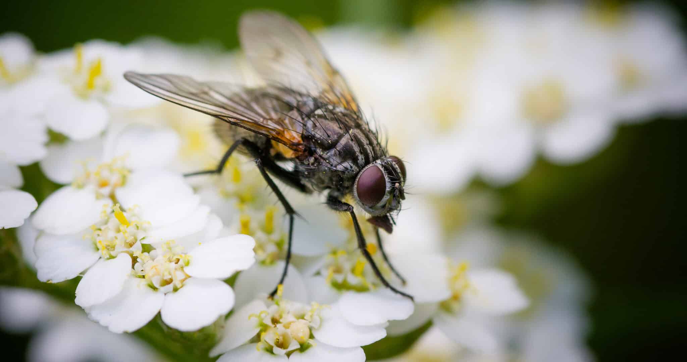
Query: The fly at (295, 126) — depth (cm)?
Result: About 3.3 centimetres from the camera.
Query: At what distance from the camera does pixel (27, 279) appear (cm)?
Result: Around 3.2 centimetres.
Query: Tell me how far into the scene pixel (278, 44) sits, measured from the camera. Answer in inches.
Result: Roughly 1.5 inches.
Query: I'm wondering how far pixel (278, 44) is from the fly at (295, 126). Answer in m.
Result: roughly 0.007 metres
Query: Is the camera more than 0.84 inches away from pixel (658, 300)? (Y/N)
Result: Y.
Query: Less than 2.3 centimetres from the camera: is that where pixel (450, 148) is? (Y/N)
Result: N.
